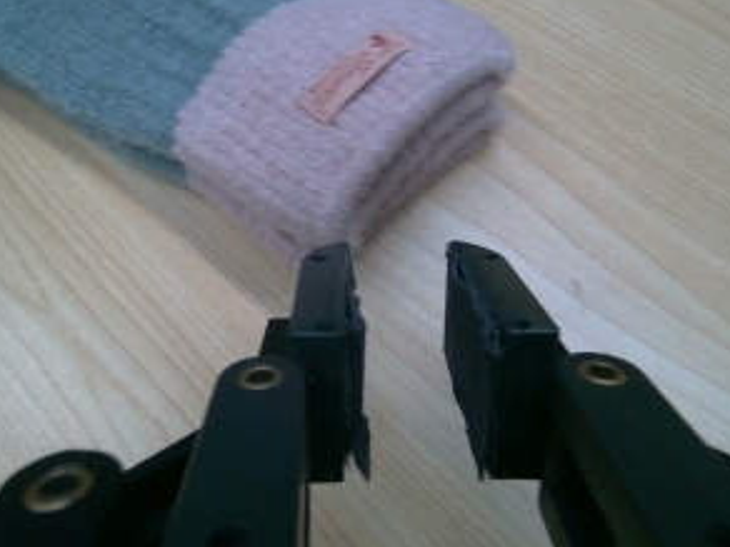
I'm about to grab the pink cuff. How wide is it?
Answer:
8.3 centimetres
